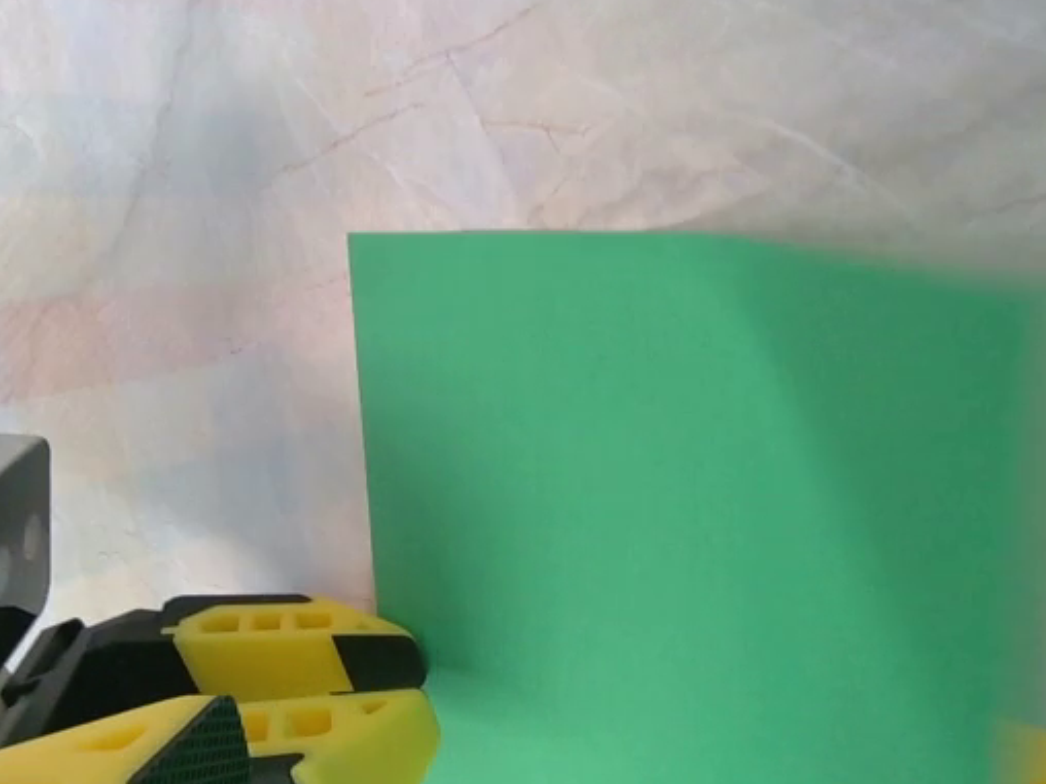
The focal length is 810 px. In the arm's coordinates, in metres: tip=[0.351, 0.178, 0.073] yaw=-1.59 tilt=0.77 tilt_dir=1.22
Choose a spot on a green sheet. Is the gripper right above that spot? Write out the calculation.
Green sheet: at (696, 480)
Where the gripper would land: (786, 572)
Offset right in the image ≈ -0.017 m
Offset up in the image ≈ 0.014 m
Image right, in the arm's axes = (cos(yaw), sin(yaw)) = (cos(-1.59), sin(-1.59)) = (-0.019, -1.000)
Image up, in the arm's axes = (-sin(yaw), cos(yaw)) = (1.000, -0.019)
Move = offset right · image right + offset up · image up = -0.017 · (-0.019, -1.000) + 0.014 · (1.000, -0.019) = (0.014, 0.017) m
New position = tip + move = (0.351, 0.178) + (0.014, 0.017) = (0.365, 0.195) m
Distance to move = √(0.014² + 0.017²) = 0.022 m
Lined up (within 0.02 m)? 0.022 ≥ 0.02, so no
